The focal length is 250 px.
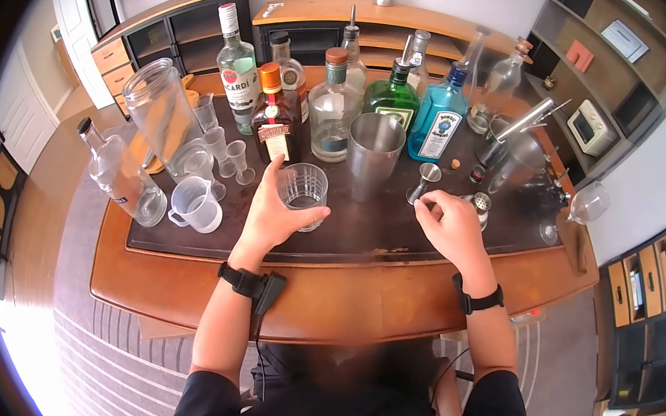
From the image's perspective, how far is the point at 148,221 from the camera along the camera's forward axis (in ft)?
1.402

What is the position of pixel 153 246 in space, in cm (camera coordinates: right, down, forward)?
(-37.6, 8.1, 40.9)

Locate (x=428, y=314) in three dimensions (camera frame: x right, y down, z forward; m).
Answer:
(0.156, 0.181, 0.367)

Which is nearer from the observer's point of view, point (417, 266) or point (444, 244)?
point (444, 244)

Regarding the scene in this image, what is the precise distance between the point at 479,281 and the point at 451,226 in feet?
0.289

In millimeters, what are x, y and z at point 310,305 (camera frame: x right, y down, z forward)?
(-38, 155, 373)

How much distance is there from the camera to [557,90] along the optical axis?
4.082 feet

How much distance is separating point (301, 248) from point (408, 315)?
0.753 ft

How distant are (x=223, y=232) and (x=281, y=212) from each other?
173mm

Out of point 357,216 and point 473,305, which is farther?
point 357,216

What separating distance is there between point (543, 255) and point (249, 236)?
625 millimetres

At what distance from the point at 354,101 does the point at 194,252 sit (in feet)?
1.316

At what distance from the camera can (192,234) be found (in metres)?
0.433

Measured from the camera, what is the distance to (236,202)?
1.527 feet

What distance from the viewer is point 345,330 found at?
1.168 ft

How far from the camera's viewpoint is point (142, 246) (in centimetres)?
40.6

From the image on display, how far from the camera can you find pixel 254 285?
0.337 meters

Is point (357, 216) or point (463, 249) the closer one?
point (463, 249)

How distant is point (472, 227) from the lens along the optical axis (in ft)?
0.958

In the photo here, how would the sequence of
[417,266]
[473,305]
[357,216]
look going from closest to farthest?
[473,305], [417,266], [357,216]

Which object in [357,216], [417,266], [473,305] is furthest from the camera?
[357,216]

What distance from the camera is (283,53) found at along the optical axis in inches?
15.85

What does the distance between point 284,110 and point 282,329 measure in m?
0.358
